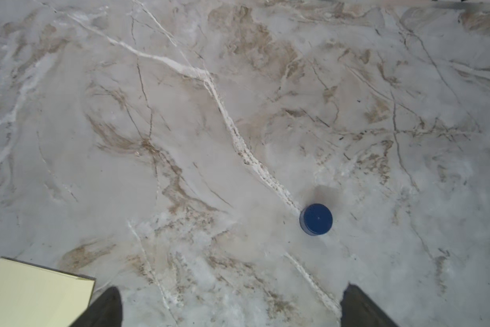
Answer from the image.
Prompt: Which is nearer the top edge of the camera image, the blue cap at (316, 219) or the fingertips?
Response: The blue cap at (316, 219)

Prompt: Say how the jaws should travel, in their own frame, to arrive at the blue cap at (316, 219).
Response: 0.074 m to the right / 0.067 m down / 0.117 m forward

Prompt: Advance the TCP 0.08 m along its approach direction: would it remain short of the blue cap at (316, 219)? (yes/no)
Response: Yes

